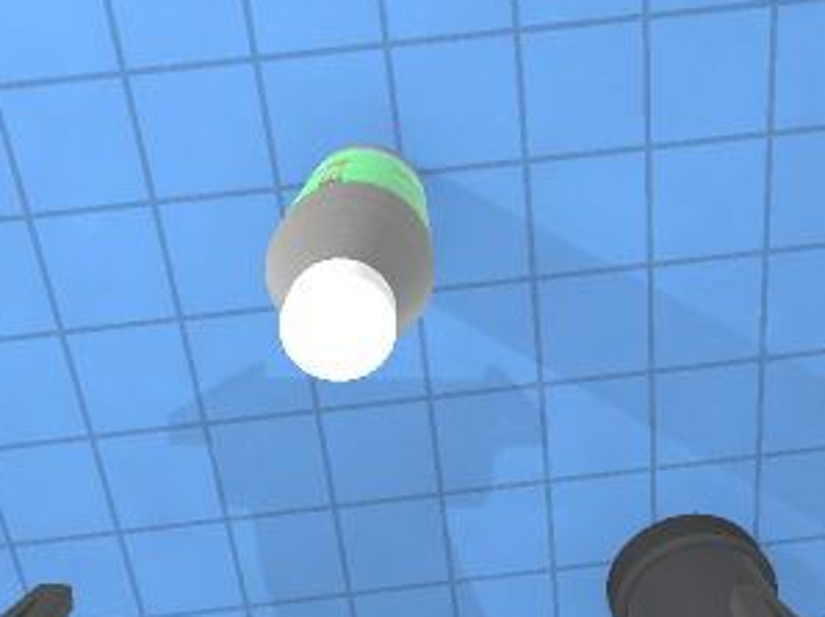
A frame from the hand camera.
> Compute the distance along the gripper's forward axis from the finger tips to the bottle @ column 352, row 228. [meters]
Still 0.124 meters.
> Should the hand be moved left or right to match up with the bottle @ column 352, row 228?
Should be left.
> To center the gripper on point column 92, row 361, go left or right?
Going by the photo, left.
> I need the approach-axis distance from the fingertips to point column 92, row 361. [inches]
Still 9.9 inches.
